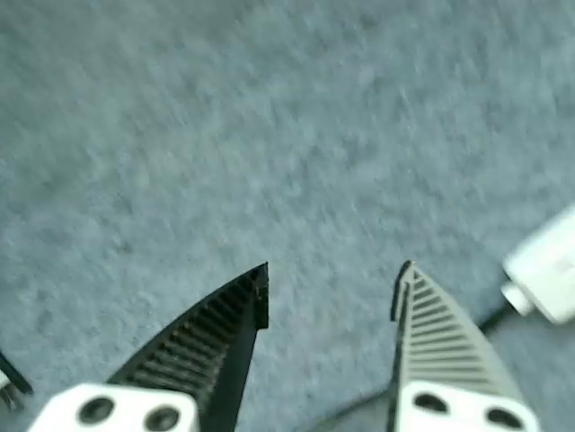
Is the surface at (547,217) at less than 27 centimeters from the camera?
Yes.
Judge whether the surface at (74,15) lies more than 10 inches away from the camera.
No.
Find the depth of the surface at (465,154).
About 18 centimeters from the camera.
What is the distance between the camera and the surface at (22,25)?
It's about 21 centimeters away.
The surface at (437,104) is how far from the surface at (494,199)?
It's about 5 centimeters.
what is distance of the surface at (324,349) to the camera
Looks like 21 centimeters.
